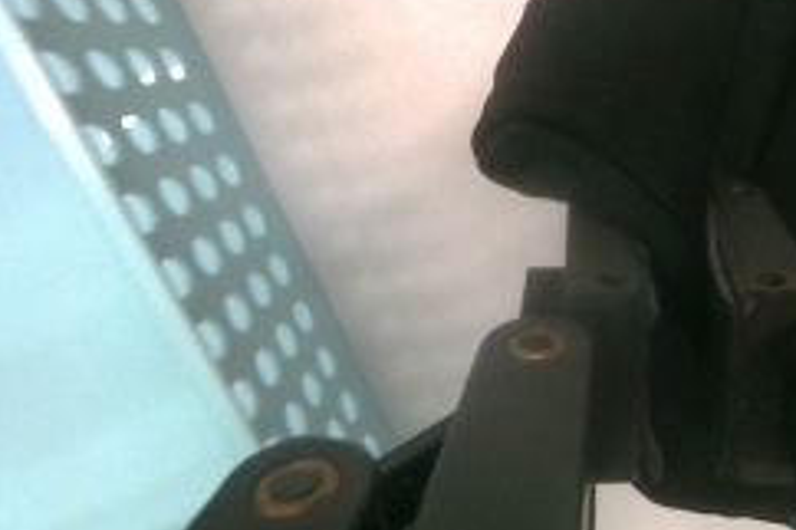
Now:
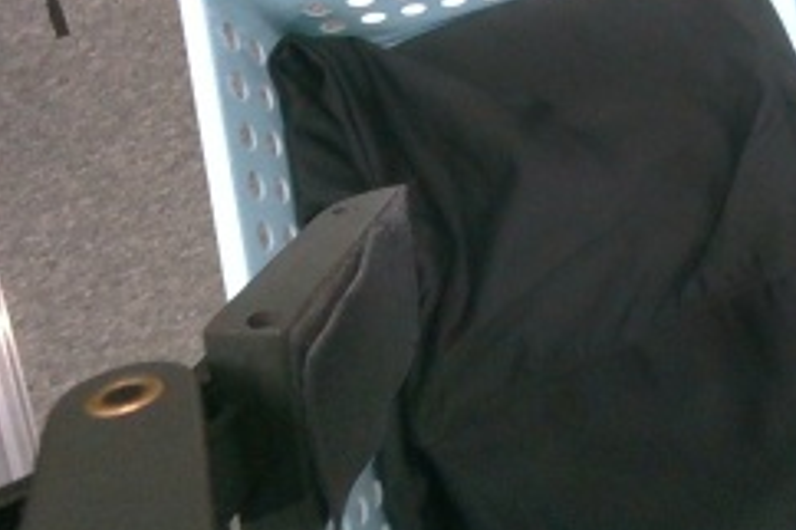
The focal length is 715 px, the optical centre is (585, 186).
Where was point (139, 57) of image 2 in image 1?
out of view
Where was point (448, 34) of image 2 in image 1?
out of view
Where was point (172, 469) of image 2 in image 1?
on the gripper
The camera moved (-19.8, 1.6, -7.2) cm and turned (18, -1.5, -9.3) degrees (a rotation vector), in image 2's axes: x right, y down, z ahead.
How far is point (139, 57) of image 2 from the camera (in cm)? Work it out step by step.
Same point in image 1: out of view, so can't triangulate
Estimated depth ≈ 96.9 cm
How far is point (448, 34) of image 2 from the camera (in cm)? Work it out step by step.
Same point in image 1: out of view, so can't triangulate
Estimated depth ≈ 26.1 cm
